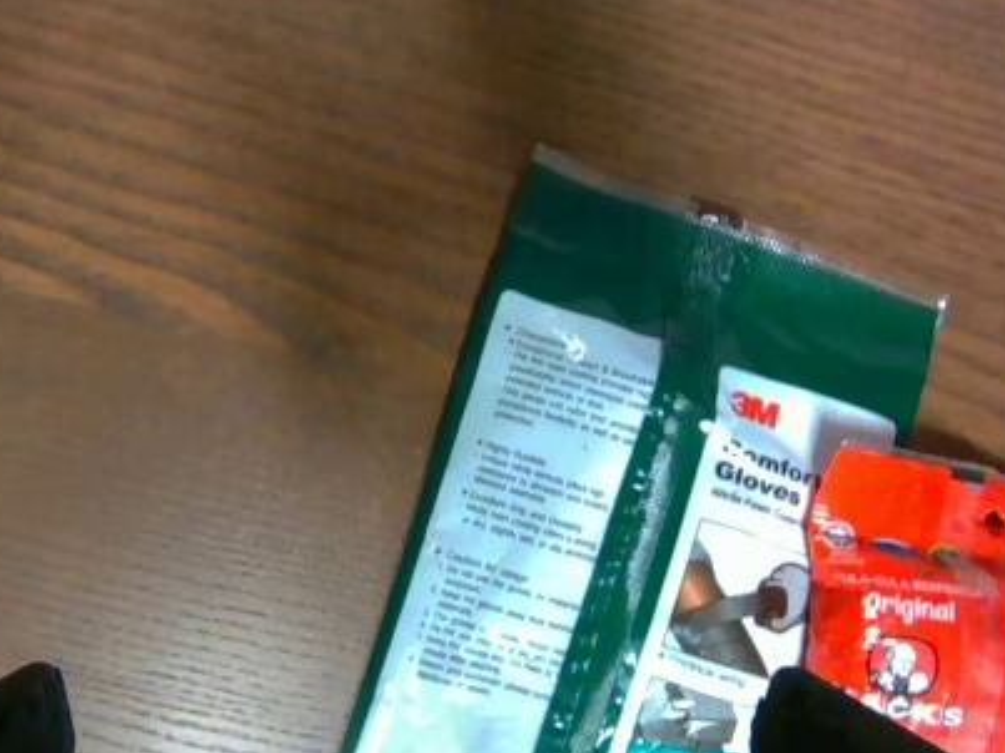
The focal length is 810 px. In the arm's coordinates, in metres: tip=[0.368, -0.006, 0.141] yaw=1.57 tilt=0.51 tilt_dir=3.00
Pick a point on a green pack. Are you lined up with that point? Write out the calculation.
Green pack: at (682, 360)
Spot straight below the gripper: (358, 561)
Gap right in the picture ~ 0.097 m
Gap up in the picture ~ 0.061 m
Picture right, in the arm's axes = (cos(yaw), sin(yaw)) = (cos(1.57), sin(1.57)) = (0.001, 1.000)
Picture up, in the arm's axes = (-sin(yaw), cos(yaw)) = (-1.000, 0.001)
Move = gap right * picture right + gap up * picture up = 0.097 * (0.001, 1.000) + 0.061 * (-1.000, 0.001) = (-0.061, 0.097) m
Target = tip + move = (0.368, -0.006) + (-0.061, 0.097) = (0.307, 0.091) m
Distance to move = sqrt((-0.061)**2 + 0.097**2) = 0.115 m
Lined up (within 0.02 m)? 0.115 >= 0.02, so no
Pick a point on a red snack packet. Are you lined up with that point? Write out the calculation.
Red snack packet: at (991, 577)
Spot straight below the gripper: (358, 561)
Gap right in the picture ~ 0.179 m
Gap up in the picture ~ -0.002 m
Picture right, in the arm's axes = (cos(yaw), sin(yaw)) = (cos(1.57), sin(1.57)) = (0.001, 1.000)
Picture up, in the arm's axes = (-sin(yaw), cos(yaw)) = (-1.000, 0.001)
Move = gap right * picture right + gap up * picture up = 0.179 * (0.001, 1.000) + (-0.002) * (-1.000, 0.001) = (0.002, 0.179) m
Target = tip + move = (0.368, -0.006) + (0.002, 0.179) = (0.370, 0.173) m
Distance to move = sqrt(0.002**2 + 0.179**2) = 0.179 m
Lined up (within 0.02 m)? 0.179 >= 0.02, so no
